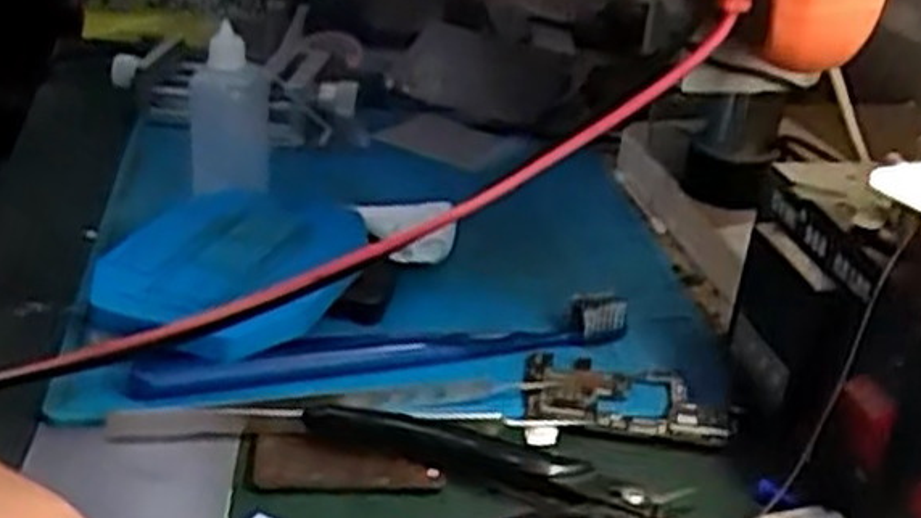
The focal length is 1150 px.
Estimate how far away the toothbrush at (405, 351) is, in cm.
42.7
